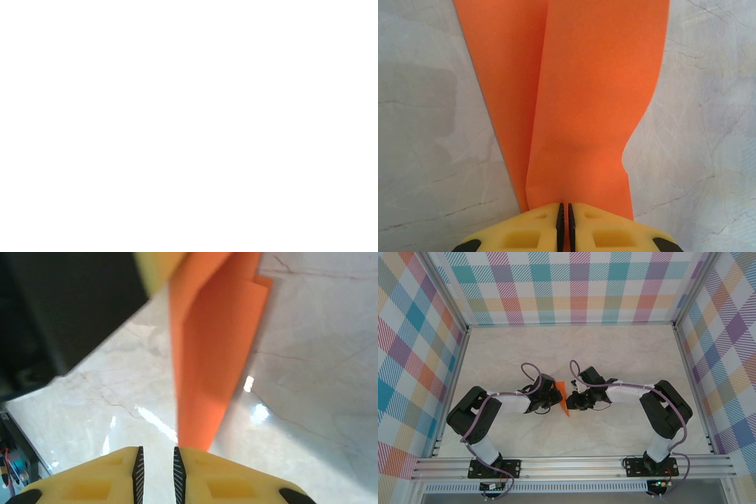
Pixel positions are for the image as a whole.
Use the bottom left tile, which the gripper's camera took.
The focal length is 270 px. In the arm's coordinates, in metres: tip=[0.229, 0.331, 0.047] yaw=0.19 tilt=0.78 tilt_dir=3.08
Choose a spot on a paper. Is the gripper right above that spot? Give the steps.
Paper: at (213, 348)
Going straight down, the gripper lands at: (214, 422)
Gap right in the image ≈ -0.003 m
Gap up in the image ≈ 0.032 m
Image right, in the arm's axes = (cos(yaw), sin(yaw)) = (cos(0.19), sin(0.19)) = (0.982, 0.189)
Image up, in the arm's axes = (-sin(yaw), cos(yaw)) = (-0.189, 0.982)
Move = gap right × image right + gap up × image up = -0.003 × (0.982, 0.189) + 0.032 × (-0.189, 0.982) = (-0.009, 0.031) m
New position = tip + move = (0.229, 0.331) + (-0.009, 0.031) = (0.220, 0.362) m
Length of the move = √((-0.009)² + 0.031²) = 0.032 m
Lined up (within 0.02 m)? 0.032 ≥ 0.02, so no
